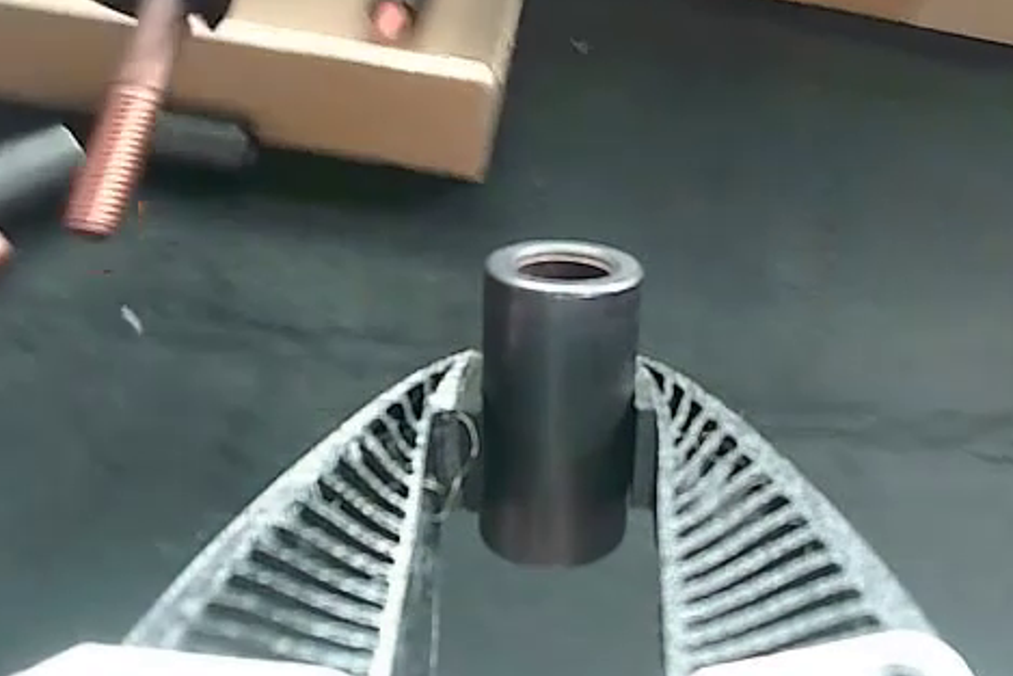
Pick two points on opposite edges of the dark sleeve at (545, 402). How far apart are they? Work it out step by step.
Physical size ≈ 1.9 cm
Edge pixels: (483, 396), (637, 411)
Size in pixels = sqrt((637 - 483)^2 + (411 - 396)^2) = 155 px
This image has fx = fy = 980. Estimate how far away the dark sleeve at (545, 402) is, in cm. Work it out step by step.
Depth = focal length * physical size / size in pixels = 980 * 1.9 / 155 = 12.0 cm
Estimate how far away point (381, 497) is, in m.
0.102
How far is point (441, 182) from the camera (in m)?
0.314
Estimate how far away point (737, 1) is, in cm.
41.0
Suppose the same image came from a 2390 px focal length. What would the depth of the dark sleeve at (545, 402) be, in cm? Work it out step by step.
Depth = focal length * physical size / size in pixels = 2390 * 1.9 / 155 = 29.3 cm
